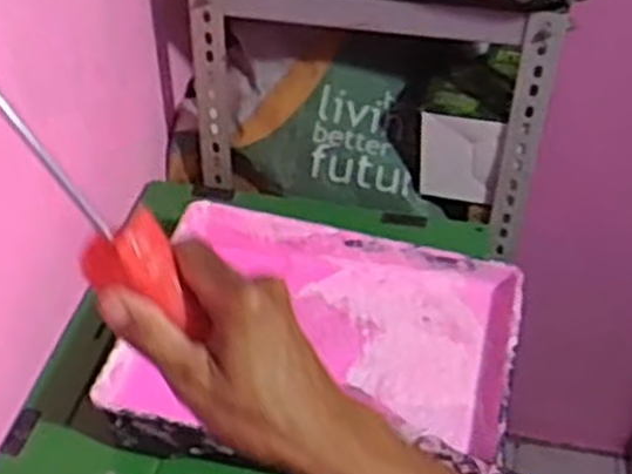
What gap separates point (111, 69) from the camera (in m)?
1.015

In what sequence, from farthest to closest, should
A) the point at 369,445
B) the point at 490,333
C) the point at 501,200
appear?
1. the point at 501,200
2. the point at 490,333
3. the point at 369,445

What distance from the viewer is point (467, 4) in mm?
938

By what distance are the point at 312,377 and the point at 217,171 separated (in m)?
0.765

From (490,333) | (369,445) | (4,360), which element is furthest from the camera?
(490,333)

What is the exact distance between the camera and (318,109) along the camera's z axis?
1.132m

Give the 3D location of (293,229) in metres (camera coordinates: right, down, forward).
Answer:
(-0.023, -0.008, 0.986)

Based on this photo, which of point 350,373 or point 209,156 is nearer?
point 350,373

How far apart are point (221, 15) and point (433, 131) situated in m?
0.276

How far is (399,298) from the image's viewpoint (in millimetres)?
969

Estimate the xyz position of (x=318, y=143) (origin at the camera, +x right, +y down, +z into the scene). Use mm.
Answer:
(3, -113, 1141)

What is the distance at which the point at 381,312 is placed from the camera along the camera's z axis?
958 mm

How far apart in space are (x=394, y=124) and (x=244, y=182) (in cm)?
19.9

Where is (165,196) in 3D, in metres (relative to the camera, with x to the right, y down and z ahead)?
(-0.177, -0.048, 1.106)

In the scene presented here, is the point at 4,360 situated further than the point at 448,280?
No

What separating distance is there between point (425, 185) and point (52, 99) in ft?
1.564

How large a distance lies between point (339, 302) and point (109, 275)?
1.873 feet

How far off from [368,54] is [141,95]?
0.282 metres

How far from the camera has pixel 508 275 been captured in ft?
3.142

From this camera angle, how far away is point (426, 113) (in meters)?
1.082

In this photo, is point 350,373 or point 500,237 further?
point 500,237

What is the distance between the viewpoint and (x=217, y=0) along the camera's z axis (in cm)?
102.4

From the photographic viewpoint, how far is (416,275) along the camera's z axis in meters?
0.984
